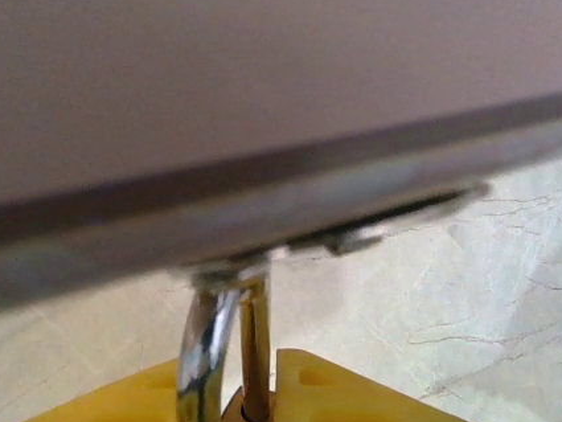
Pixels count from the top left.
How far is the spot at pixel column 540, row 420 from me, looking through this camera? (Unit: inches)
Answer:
The depth is 7.1 in.
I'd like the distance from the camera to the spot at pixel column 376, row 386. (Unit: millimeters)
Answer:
I'd estimate 79 mm.
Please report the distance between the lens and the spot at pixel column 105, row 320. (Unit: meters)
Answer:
0.111 m.
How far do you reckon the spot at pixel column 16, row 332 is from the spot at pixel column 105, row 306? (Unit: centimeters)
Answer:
~1.8 cm
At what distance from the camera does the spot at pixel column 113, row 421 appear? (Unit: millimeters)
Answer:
Close to 69 mm.
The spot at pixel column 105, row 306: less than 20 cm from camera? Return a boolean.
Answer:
true
